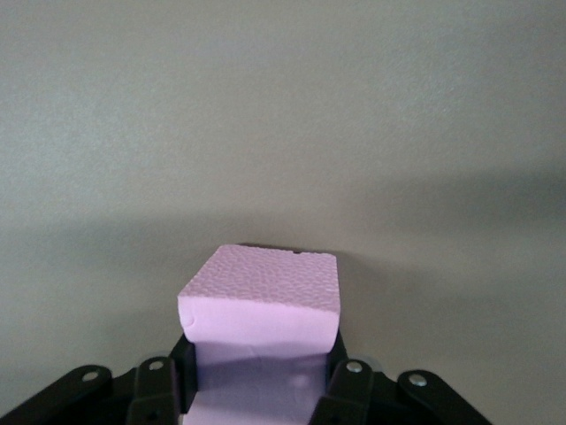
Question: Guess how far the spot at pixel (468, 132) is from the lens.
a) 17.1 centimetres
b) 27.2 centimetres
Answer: a) 17.1 centimetres

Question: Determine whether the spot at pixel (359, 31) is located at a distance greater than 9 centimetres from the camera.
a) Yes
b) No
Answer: a) Yes

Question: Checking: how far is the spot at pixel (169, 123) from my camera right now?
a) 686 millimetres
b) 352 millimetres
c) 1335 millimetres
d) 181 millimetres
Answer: d) 181 millimetres

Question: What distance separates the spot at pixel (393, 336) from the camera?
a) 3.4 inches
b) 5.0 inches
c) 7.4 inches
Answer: c) 7.4 inches

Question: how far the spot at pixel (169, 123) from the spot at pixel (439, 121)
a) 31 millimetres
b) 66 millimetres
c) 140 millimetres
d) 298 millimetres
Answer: c) 140 millimetres

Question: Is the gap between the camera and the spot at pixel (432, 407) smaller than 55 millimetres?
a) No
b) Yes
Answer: a) No

